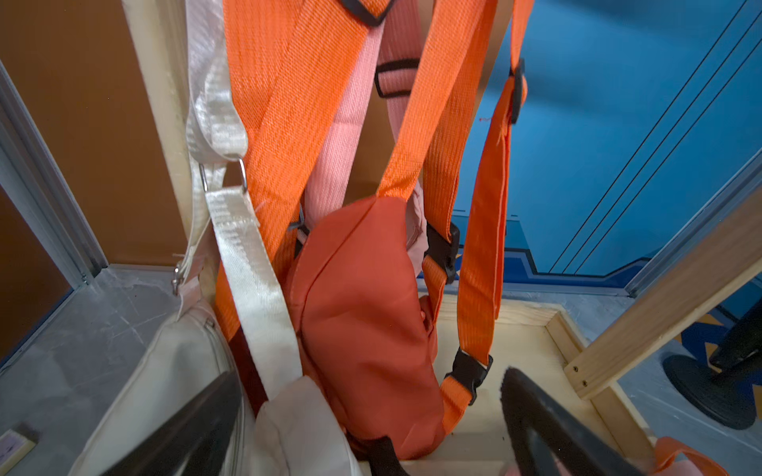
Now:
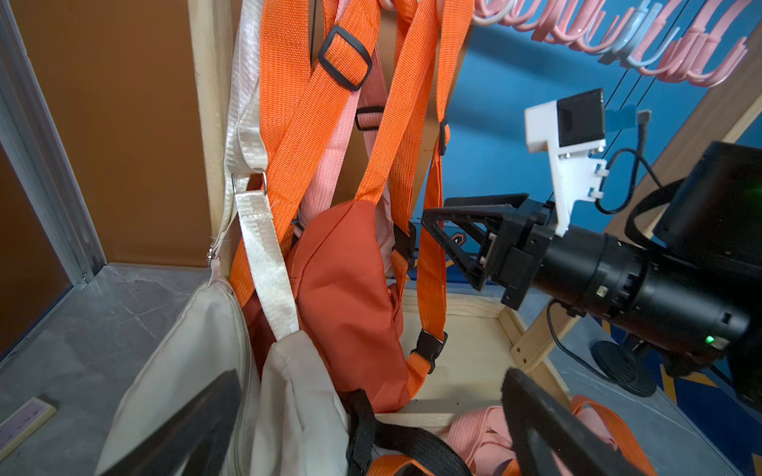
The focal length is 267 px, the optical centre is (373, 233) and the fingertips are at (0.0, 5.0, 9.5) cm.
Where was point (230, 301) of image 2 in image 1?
[210, 337]
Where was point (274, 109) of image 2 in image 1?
[250, 59]
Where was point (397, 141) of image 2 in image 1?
[439, 107]
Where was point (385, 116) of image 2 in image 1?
[422, 67]
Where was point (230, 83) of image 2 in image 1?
[185, 23]
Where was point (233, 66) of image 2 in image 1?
out of view
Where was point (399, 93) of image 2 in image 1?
[447, 24]
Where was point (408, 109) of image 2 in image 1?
[458, 52]
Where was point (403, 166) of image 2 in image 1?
[445, 146]
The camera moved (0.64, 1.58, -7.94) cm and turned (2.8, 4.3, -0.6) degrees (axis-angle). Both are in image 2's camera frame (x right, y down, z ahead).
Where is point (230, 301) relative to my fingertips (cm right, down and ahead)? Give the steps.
Same point in image 1: (210, 337)
Lens distortion: small
With the camera's turn undone = (210, 337) rotated by (-2.8, -4.3, 0.6) degrees = (176, 356)
Disparity in y = 356 − 301 = 55 px
Pixels from centre = 356 − 233 = 123 px
Depth = (focal length × move down − pixels from centre × move ahead) ÷ disparity = (267 × 1.58 − 123 × (-7.94)) ÷ 55 = (421.86 − (-976.62)) ÷ 55 = 1398.48 ÷ 55 = 25.4 cm
Right of the camera ≈ -13.5 cm
Down from the camera ≈ 6.1 cm
From the fingertips = (right, down, depth) − fingertips = (-13.5, 6.1, 25.4) − (0.0, 5.0, 9.5) = (-13.5, 1.1, 15.9) cm
Between the fingers? no
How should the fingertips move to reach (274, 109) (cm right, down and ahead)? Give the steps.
Same point in image 1: (250, 59)
Lens distortion: small
With the camera's turn undone = (250, 59) rotated by (-2.8, -4.3, 0.6) degrees = (231, 70)
Disparity in x = 231 − 274 = -43 px
Pixels from centre = 231 − 373 = -142 px
Depth = (focal length × move right − pixels from centre × move ahead) ÷ disparity = (267 × 0.64 − (-142) × (-7.94)) ÷ (-43) = (170.88 − 1127.48) ÷ (-43) = -956.6 ÷ (-43) = 22.2 cm
Right of the camera ≈ -8.2 cm
Down from the camera ≈ -9.8 cm
From the fingertips = (right, down, depth) − fingertips = (-8.2, -9.8, 22.2) − (0.0, 5.0, 9.5) = (-8.2, -14.8, 12.7) cm
Between the fingers? no
